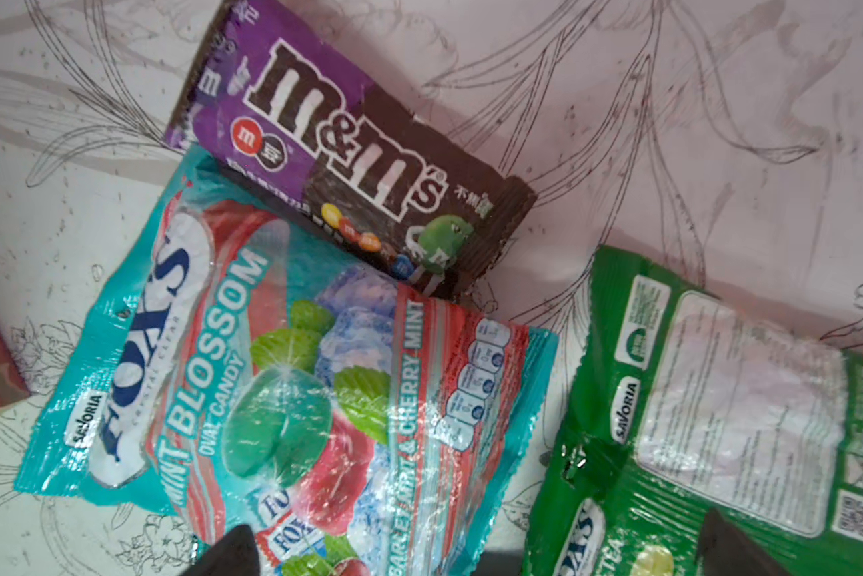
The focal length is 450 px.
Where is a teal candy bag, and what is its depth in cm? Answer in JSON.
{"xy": [283, 396], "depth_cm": 14.5}
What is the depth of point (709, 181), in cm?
16.4
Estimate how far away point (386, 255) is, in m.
0.16
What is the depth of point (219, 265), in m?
0.15
